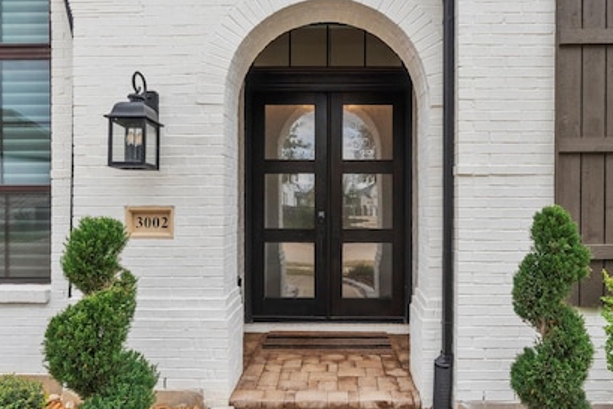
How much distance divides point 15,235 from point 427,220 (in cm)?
323

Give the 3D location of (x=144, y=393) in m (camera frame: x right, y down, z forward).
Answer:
(-0.84, 0.99, 2.47)

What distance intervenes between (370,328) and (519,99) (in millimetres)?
2542

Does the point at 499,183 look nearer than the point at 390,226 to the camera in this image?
Yes

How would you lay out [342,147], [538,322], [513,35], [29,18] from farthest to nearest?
[342,147], [29,18], [513,35], [538,322]

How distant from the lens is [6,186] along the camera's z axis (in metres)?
3.74

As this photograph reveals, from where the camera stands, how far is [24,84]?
12.2 feet

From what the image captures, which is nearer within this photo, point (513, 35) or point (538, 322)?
point (538, 322)

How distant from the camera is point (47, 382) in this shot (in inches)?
141

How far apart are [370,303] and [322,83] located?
224cm

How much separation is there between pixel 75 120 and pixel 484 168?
2.80 metres

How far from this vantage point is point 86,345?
231 centimetres

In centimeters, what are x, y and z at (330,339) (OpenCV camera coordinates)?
(23, 123, 420)

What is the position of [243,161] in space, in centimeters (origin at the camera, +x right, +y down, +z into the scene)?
(-61, -43, 447)

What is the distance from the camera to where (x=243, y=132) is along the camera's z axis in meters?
4.47

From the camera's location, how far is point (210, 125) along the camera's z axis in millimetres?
3158

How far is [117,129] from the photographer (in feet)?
10.2

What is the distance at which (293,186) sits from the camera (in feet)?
15.2

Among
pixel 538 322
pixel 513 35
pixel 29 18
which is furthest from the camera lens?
pixel 29 18

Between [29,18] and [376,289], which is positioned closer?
[29,18]

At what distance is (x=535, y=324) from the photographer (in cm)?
223

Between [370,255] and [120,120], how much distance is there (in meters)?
2.70

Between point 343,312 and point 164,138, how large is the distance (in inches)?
98.5
